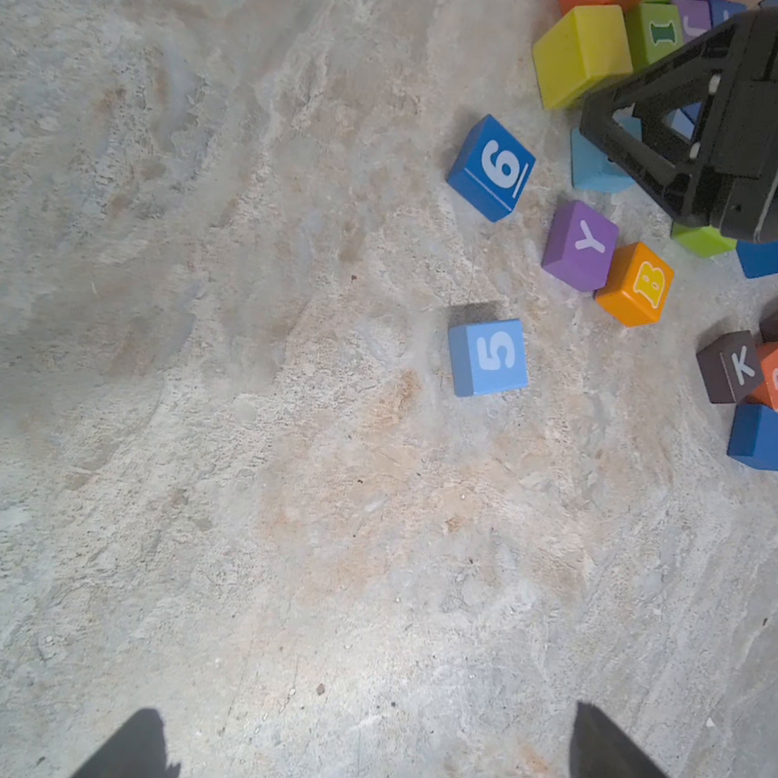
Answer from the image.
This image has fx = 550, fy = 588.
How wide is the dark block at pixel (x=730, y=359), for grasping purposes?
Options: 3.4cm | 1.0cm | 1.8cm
3.4cm
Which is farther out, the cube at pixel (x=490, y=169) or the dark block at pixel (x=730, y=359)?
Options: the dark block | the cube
the dark block
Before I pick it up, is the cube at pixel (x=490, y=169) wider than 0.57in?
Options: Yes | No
Yes
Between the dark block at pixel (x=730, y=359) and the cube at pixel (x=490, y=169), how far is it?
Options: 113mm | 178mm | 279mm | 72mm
178mm
